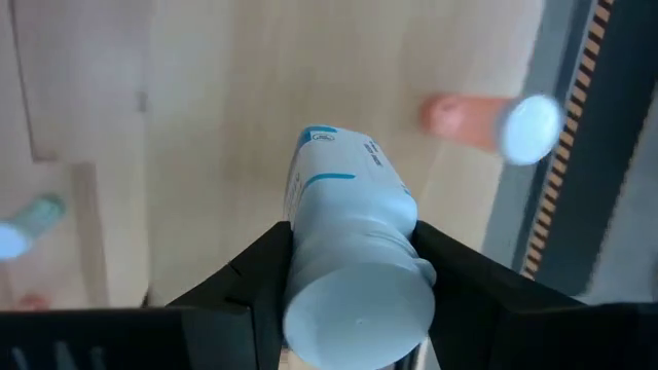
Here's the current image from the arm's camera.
Distance of point (x=163, y=35) relative to the pink vial at (x=464, y=116)?
[A] 7.6 cm
[B] 13.8 cm

[B] 13.8 cm

Need the closer of point (x=585, y=132) and the pink vial at (x=464, y=116) to the camera.
[A] point (x=585, y=132)
[B] the pink vial at (x=464, y=116)

[B] the pink vial at (x=464, y=116)

Point (x=163, y=35) and point (x=462, y=221): which one is nearer to the camera?
[A] point (x=462, y=221)
[B] point (x=163, y=35)

[B] point (x=163, y=35)

Report the depth value at point (x=508, y=228).
[A] 101.2 cm
[B] 69.9 cm
[C] 146.5 cm

[C] 146.5 cm

